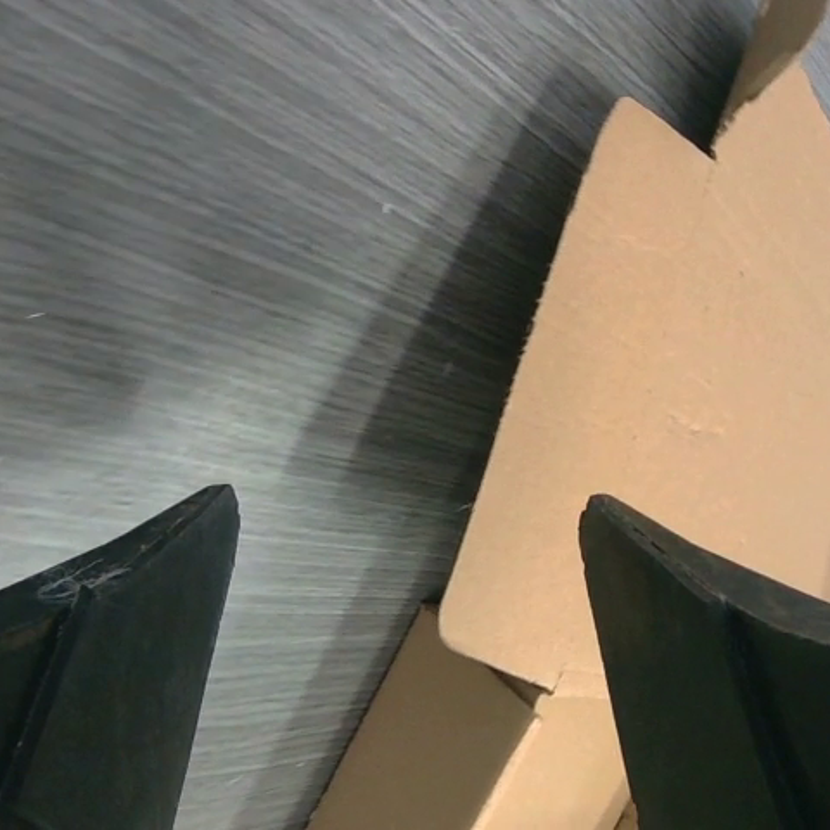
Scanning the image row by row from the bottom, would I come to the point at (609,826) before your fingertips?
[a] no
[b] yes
[b] yes
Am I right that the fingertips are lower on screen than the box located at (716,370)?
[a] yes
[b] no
[a] yes
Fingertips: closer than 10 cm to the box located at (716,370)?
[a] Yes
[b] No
[b] No
